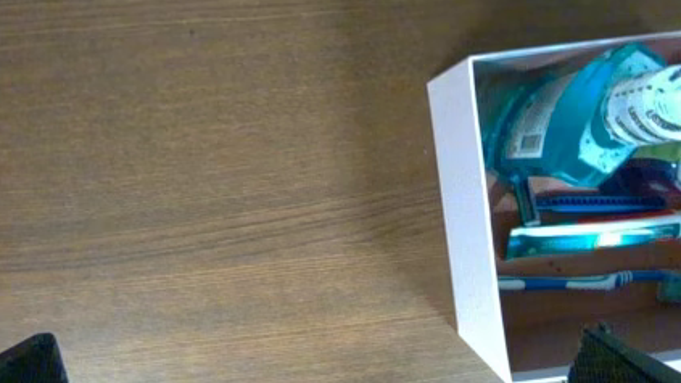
the mouthwash bottle at (607, 108) forward offset from the jaw tips along the tool axis:
169 millimeters.
the mouthwash bottle at (607, 108) lateral position vs fingertips:
138 millimeters right.
